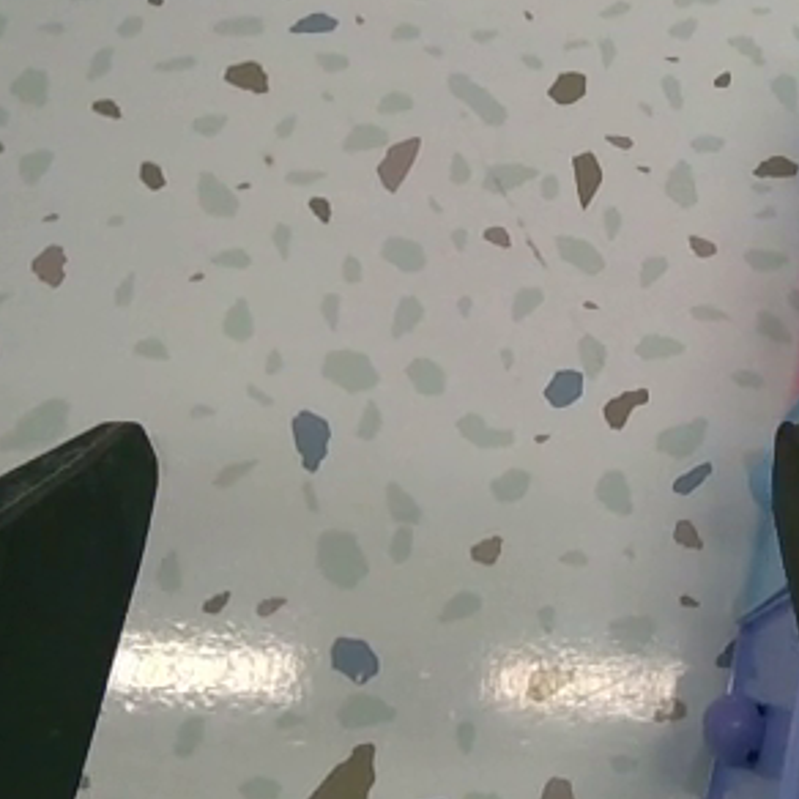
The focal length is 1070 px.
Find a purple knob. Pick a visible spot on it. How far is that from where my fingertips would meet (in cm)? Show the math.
Where the fingertips would meet: at (459, 447), depth: about 14.8 cm
Purple knob: at (734, 721), depth: about 28.5 cm
Forward = object depth - fingertip depth = 28.5 - 14.8 = 13.7 cm
Right of the fingertips: about 6.6 cm
Down from the fingertips: about 9.6 cm
Distance = sqrt(forward^2 + right^2 + down^2) = sqrt(13.7^2 + 6.6^2 + 9.6^2) = 18.0 cm
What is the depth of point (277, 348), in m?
0.374
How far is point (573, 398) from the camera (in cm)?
37.4
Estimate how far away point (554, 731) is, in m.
0.319
